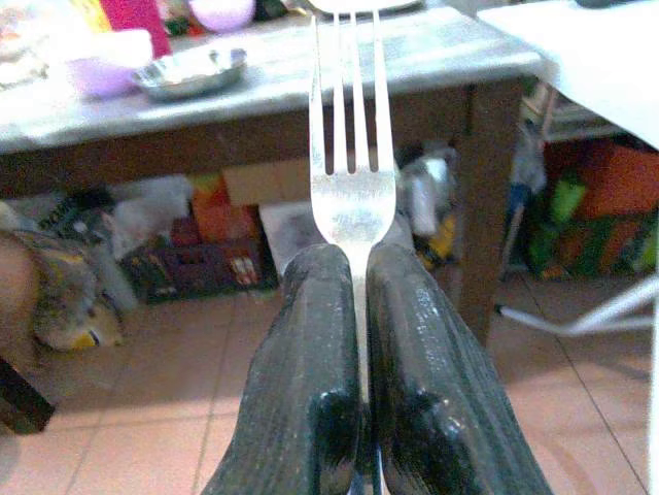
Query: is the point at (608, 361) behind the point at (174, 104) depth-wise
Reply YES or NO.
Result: YES
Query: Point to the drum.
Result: No drum in this image
